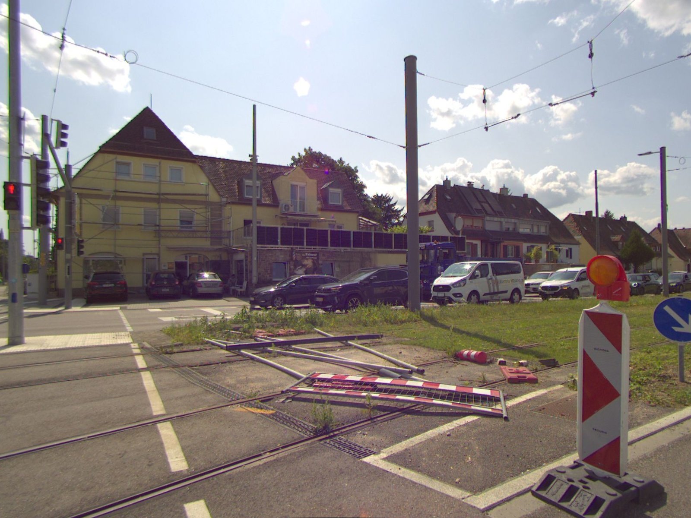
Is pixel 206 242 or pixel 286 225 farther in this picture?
pixel 206 242

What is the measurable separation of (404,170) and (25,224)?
35.3 feet

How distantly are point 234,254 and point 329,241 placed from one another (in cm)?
657

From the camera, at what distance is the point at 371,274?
1630 cm

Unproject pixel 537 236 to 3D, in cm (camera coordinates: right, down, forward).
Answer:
(2270, -251, 5058)

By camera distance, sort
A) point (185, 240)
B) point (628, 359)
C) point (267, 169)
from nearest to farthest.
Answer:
point (628, 359) < point (185, 240) < point (267, 169)

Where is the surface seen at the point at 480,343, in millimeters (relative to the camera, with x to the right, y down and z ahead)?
(2757, 1653, 8701)

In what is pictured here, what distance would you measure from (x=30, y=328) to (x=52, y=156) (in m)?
7.54

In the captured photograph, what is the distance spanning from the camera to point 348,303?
45.0 feet

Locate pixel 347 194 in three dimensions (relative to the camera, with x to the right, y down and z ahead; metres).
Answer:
(0.14, -5.34, 36.47)

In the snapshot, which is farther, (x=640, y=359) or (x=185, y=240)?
(x=185, y=240)

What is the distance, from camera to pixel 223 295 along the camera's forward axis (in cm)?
2396

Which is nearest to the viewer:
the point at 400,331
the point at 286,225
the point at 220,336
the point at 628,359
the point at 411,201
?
the point at 628,359

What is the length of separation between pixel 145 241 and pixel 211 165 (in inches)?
305

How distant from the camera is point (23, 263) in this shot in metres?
8.45

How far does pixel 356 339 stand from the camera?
935 centimetres

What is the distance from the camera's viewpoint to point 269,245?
86.6 feet

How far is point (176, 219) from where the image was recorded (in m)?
29.0

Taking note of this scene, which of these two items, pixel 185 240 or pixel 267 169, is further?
pixel 267 169

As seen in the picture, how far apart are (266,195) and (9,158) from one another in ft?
78.9

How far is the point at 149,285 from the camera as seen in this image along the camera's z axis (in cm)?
2284

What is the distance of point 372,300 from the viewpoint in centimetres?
1394

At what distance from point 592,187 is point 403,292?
1561 inches
